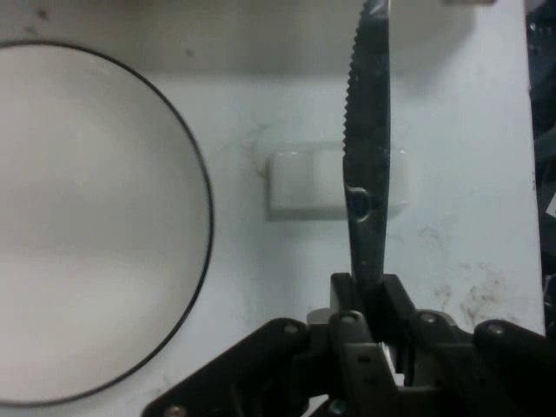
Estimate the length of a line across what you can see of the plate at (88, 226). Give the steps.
True size ~ 16.1 cm
Edges: (106, 57), (106, 387)
Apparent size = 387 - 57 = 330 px
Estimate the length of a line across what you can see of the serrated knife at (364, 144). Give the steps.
True size ~ 1.4 cm
Edges: (344, 144), (390, 144)
Apparent size = 390 - 344 = 46 px
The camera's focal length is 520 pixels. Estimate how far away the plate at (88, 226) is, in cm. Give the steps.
Distance = focal length * true size / apparent size = 520 * 16.1 / 330 = 25.4 cm
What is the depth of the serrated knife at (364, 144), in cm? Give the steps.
Distance = focal length * true size / apparent size = 520 * 1.4 / 46 = 15.8 cm
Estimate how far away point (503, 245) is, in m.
0.276
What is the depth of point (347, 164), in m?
0.170
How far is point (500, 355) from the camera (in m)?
0.126
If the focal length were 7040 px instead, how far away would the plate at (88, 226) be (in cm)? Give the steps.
Distance = focal length * true size / apparent size = 7040 * 16.1 / 330 = 343.5 cm
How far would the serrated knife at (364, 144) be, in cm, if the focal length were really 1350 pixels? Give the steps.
Distance = focal length * true size / apparent size = 1350 * 1.4 / 46 = 41.1 cm
